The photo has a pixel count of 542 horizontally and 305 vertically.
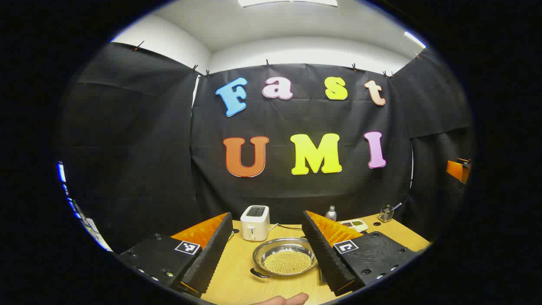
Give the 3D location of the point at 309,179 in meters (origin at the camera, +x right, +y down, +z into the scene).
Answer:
(0.250, 0.196, 0.858)

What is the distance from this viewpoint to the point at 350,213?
0.762 m

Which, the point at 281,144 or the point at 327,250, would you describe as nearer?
the point at 327,250

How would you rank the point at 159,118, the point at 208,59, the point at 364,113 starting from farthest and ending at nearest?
the point at 208,59 → the point at 364,113 → the point at 159,118

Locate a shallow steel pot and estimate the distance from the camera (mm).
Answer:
(284,258), 395 mm

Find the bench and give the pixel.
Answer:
[236,277]

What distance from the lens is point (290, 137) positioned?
0.908m

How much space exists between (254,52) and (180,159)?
150.6 centimetres

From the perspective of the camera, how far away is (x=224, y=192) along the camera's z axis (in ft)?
2.823

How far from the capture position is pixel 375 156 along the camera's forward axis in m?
0.778

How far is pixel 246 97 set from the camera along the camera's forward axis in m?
0.941

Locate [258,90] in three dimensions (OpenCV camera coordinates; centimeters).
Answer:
(-9.0, -52.9, 94.8)

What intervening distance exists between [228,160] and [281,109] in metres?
0.535

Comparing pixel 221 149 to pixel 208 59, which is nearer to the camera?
pixel 221 149

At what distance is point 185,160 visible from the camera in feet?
2.631

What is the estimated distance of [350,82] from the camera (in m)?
0.913

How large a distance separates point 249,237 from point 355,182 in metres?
0.755

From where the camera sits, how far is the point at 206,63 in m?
1.219

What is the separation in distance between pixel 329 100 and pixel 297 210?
3.039ft
